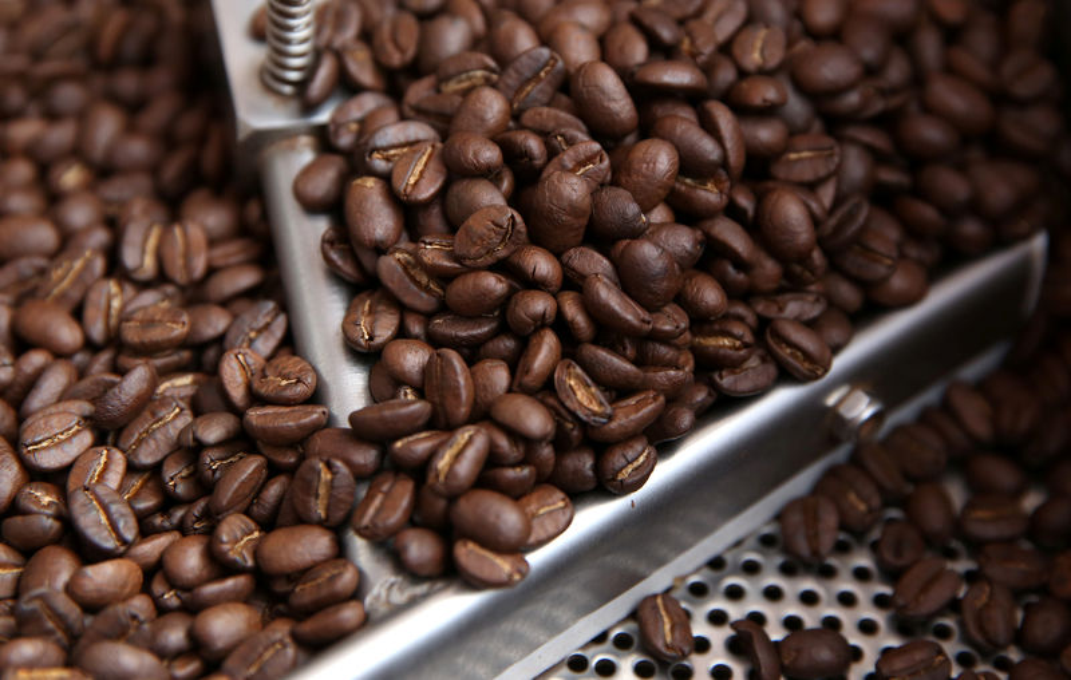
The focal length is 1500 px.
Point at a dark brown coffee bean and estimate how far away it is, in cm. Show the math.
Location: (284, 422)
Endpoints: (244, 426), (325, 419)
Apparent size = √((325 - 244)² + (426 - 419)²) = 81 px
True size ≈ 1.1 cm
Depth = focal length · true size / apparent size = 1500 · 1.1 / 81 = 20.4 cm
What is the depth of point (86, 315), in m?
0.237
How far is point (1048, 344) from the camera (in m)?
0.272
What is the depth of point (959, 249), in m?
0.255
